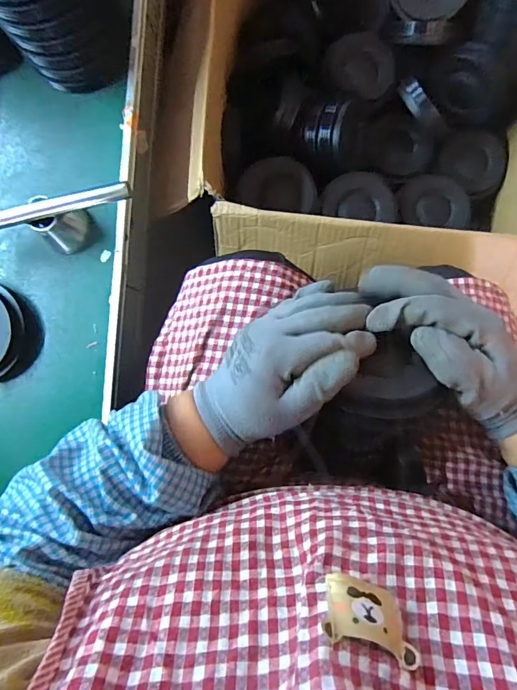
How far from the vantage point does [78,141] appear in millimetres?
527

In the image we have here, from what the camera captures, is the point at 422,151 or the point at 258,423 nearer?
the point at 258,423

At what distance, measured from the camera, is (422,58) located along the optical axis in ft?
2.26

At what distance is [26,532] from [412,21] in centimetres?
82.1

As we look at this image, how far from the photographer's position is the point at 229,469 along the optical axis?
385mm

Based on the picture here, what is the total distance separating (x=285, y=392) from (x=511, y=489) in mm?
213

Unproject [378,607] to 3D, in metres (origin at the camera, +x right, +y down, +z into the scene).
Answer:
(0.056, 0.123, 0.197)

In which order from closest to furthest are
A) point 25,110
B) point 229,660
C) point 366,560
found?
point 229,660 → point 366,560 → point 25,110

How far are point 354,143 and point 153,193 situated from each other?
326 millimetres

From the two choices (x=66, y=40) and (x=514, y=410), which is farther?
(x=66, y=40)

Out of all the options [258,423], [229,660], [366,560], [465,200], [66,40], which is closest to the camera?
[229,660]

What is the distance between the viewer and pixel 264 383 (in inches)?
11.23

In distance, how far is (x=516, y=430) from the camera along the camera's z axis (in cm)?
31.0

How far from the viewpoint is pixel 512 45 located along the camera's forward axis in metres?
0.64

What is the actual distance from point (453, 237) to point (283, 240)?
8.14 inches

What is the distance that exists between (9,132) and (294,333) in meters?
0.48

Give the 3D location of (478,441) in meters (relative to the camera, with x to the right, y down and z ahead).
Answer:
(0.193, 0.085, 0.371)

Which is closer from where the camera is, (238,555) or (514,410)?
(238,555)

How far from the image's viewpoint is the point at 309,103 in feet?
2.05

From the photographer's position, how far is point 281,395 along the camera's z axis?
0.29 meters

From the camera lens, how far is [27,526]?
0.928 ft

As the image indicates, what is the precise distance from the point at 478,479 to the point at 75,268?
0.48 meters

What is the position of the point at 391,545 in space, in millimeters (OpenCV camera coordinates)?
(73, 109, 229)
